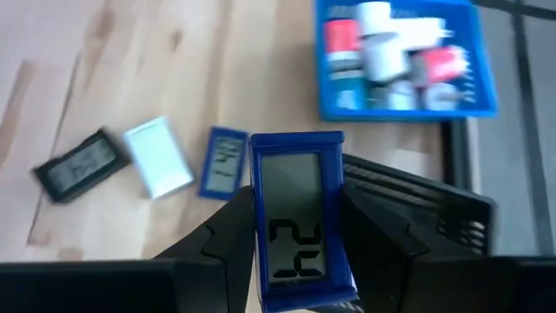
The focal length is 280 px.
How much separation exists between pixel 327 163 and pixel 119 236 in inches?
8.09

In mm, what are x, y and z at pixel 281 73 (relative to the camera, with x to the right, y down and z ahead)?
(5, -81, 281)

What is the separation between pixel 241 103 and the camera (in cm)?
26.9

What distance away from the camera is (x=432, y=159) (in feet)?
0.931

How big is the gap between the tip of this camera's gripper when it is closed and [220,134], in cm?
15.5

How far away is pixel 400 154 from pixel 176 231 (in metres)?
0.221

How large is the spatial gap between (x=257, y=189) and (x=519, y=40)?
73.52 inches

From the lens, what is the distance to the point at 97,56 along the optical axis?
0.259m

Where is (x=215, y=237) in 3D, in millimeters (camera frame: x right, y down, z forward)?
(-15, 20, 68)

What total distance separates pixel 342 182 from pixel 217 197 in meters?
0.153

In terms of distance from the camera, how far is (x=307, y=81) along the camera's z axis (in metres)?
0.283

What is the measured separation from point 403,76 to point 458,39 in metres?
0.090

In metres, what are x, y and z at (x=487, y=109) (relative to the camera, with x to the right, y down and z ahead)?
(0.180, -0.040, 0.239)

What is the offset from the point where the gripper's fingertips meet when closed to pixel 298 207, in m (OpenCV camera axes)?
(-0.003, 0.000, -0.009)

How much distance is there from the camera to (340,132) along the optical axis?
0.102 meters

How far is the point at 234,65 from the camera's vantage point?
0.276m

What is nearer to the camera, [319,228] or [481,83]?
[319,228]

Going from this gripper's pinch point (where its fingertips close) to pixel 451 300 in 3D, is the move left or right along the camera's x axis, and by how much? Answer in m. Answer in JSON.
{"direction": "right", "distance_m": 0.019}

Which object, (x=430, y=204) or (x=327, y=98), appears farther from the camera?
(x=430, y=204)

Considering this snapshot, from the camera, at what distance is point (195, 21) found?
0.280m

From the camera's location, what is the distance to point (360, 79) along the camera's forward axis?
24.0 cm

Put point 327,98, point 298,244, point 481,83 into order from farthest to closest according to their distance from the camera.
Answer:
point 481,83, point 327,98, point 298,244

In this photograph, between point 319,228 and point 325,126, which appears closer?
point 319,228

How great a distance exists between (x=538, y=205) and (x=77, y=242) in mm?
1633

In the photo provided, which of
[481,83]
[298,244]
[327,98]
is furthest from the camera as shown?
[481,83]

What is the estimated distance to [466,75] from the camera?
254 millimetres

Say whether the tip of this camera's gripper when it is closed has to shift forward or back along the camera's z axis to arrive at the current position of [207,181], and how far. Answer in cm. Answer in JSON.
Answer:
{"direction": "forward", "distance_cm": 12.8}
